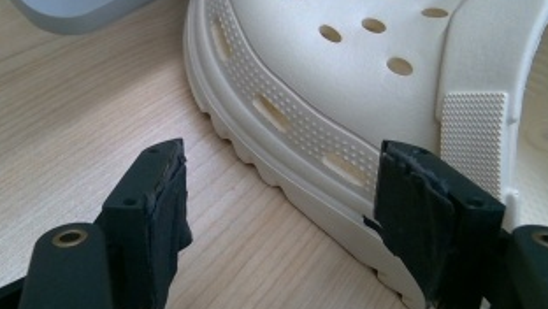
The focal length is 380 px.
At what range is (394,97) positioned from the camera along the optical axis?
0.441 feet

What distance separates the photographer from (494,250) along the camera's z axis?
3.02 inches

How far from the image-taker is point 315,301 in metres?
0.166

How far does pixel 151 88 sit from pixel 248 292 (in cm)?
10.5

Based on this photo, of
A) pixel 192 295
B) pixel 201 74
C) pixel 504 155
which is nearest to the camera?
pixel 504 155

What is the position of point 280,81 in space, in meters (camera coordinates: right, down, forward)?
(0.002, -0.028, 0.147)

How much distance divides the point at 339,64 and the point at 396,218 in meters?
0.064

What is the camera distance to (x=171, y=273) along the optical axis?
8.5 cm

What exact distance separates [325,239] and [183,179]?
101 mm

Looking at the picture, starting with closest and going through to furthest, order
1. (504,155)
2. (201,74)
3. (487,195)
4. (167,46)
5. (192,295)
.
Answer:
(487,195) → (504,155) → (192,295) → (201,74) → (167,46)

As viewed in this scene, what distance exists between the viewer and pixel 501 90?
0.117 meters

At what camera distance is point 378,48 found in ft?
0.461

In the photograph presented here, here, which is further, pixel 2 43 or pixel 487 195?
pixel 2 43

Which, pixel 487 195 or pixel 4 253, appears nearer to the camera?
pixel 487 195

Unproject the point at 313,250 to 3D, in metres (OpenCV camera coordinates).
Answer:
(0.018, 0.044, 0.175)

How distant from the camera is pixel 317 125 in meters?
0.146

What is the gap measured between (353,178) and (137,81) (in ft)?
0.362

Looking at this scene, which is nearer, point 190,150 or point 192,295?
point 192,295

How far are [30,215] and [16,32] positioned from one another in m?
0.089

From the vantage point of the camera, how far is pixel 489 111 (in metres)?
0.117

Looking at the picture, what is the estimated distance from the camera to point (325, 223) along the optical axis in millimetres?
174

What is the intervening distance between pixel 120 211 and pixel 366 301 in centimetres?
13.8

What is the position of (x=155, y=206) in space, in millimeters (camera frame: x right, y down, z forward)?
(-23, 10, 73)
